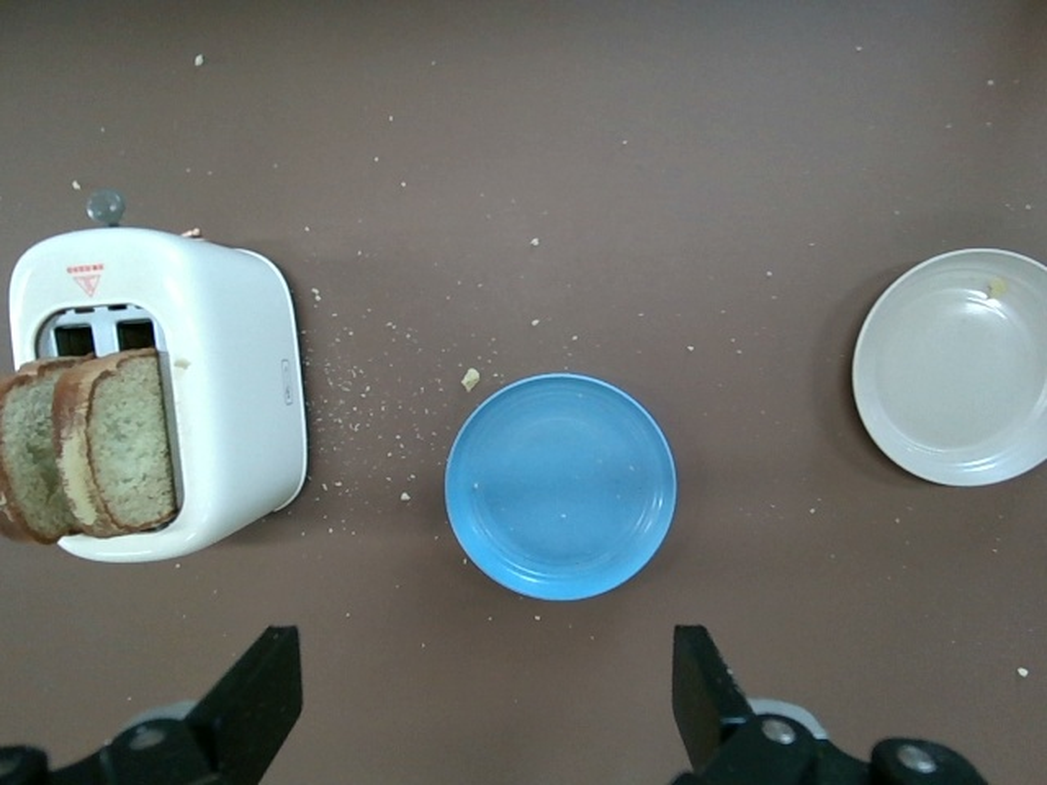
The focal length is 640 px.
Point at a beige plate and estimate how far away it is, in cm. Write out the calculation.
Pixel: (954, 368)
Opposite edges: (948, 252), (948, 484)
Size in the image = 484 − 252 = 232 px
Physical size ≈ 19.5 cm
Depth = focal length × physical size ÷ size in the image = 640 × 19.5 ÷ 232 = 53.8 cm
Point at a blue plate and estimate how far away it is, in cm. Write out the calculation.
Pixel: (563, 483)
Opposite edges: (479, 405), (642, 568)
Size in the image = √((642 − 479)² + (568 − 405)²) = 231 px
Physical size ≈ 19.9 cm
Depth = focal length × physical size ÷ size in the image = 640 × 19.9 ÷ 231 = 55.1 cm
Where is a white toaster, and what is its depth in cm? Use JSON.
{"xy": [221, 378], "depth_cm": 42.2}
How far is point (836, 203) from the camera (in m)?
0.535
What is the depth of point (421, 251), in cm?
55.2
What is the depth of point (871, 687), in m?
0.573
